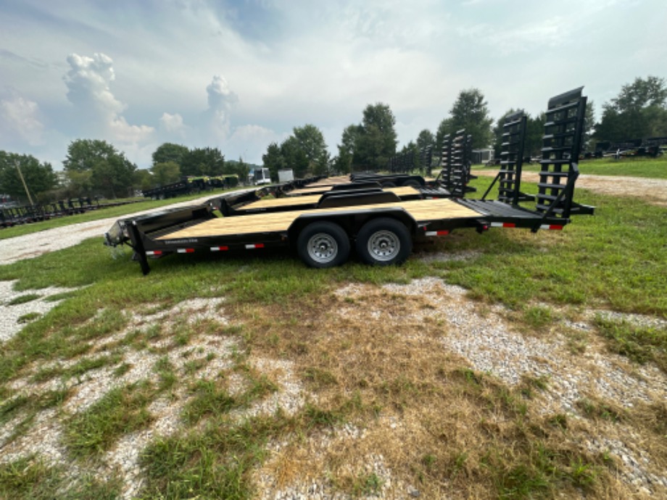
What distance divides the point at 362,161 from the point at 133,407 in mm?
49573

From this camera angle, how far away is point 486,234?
561cm

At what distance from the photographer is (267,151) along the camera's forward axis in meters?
49.3

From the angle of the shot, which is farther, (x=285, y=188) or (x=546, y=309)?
(x=285, y=188)

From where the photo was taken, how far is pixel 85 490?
1591mm

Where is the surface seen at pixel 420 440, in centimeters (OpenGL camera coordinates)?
(52, -113, -165)

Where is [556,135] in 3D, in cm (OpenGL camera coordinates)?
(358, 183, -449)

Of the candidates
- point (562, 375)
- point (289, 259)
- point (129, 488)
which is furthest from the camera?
point (289, 259)

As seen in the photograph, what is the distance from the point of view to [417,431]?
5.59 ft

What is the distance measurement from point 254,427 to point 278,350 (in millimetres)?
802

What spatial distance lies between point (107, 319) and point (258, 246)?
2162mm

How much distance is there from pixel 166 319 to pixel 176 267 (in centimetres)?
231

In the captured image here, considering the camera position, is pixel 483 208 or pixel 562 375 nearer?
pixel 562 375

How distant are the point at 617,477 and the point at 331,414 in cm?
151

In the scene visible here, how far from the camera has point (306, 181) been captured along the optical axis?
16906 mm

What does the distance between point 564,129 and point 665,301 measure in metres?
3.03

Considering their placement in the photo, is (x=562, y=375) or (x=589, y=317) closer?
(x=562, y=375)

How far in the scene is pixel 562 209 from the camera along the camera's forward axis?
4406 millimetres

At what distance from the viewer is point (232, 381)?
7.43ft

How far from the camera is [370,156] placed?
47500 mm

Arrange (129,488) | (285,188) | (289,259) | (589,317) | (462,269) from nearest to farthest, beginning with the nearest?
1. (129,488)
2. (589,317)
3. (462,269)
4. (289,259)
5. (285,188)

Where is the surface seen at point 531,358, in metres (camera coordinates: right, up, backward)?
(1.57, -0.86, -2.23)

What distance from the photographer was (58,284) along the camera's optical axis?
5309 millimetres
